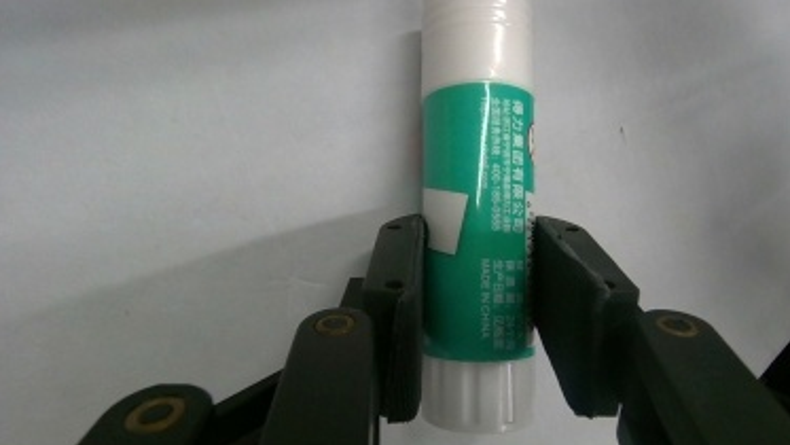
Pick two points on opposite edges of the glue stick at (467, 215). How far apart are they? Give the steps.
Physical size ≈ 2.1 cm
Opposite edges: (424, 215), (530, 215)
Apparent size = 530 - 424 = 106 px
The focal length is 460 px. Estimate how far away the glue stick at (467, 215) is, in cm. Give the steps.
Depth = focal length · physical size / apparent size = 460 · 2.1 / 106 = 9.1 cm
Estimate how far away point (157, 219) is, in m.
0.09
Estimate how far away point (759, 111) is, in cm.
20.9
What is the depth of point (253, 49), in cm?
9.6
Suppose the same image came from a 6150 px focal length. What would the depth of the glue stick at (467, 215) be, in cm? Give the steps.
Depth = focal length · physical size / apparent size = 6150 · 2.1 / 106 = 121.8 cm
